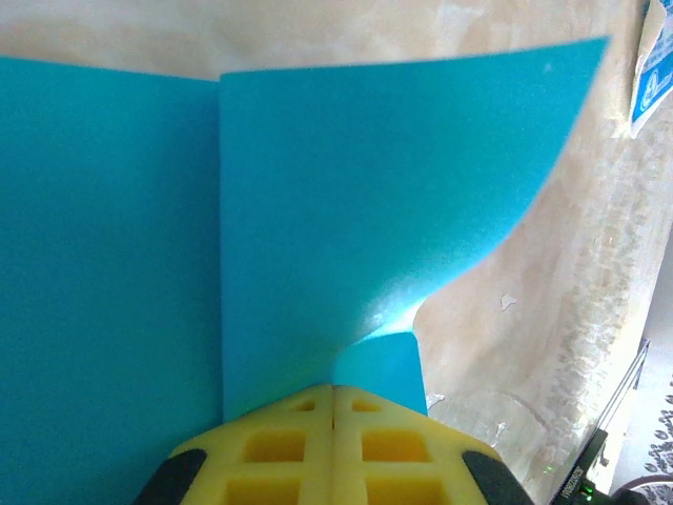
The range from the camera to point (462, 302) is 13 cm.
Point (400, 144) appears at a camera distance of 8 cm.
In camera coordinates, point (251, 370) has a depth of 8 cm.
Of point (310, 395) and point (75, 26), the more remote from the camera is point (310, 395).
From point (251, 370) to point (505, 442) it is 18 cm.
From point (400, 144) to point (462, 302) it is 7 cm.
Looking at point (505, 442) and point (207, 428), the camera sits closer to point (207, 428).
